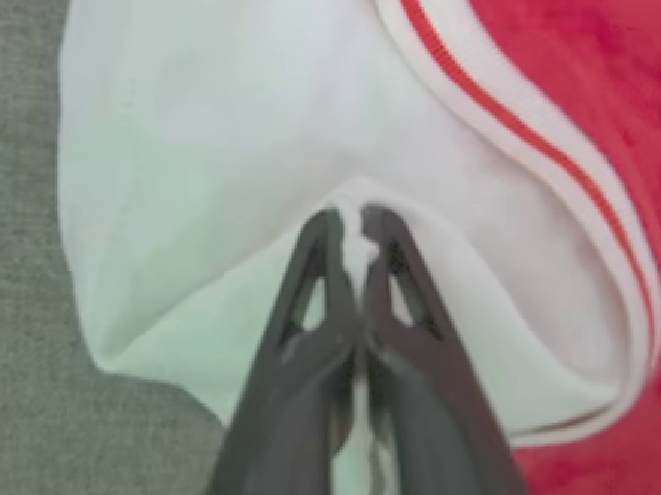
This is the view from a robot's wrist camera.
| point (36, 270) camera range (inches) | 5.1 |
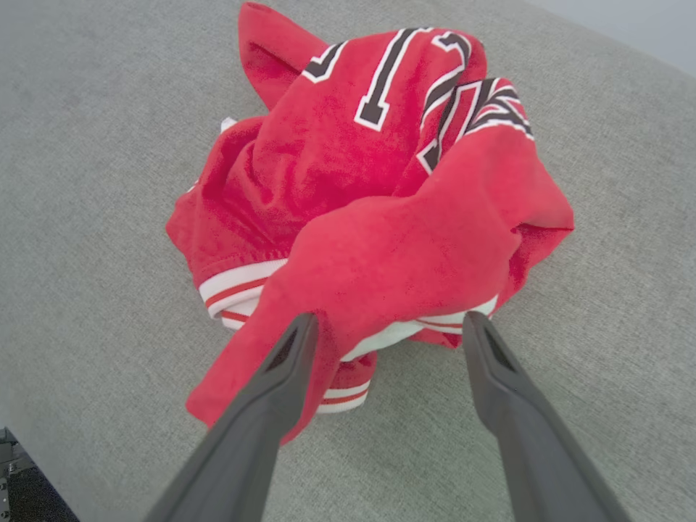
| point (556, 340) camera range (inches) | 6.9 |
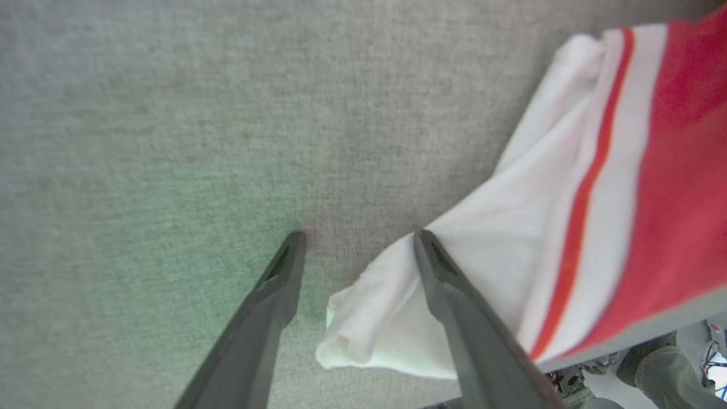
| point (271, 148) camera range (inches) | 3.2 |
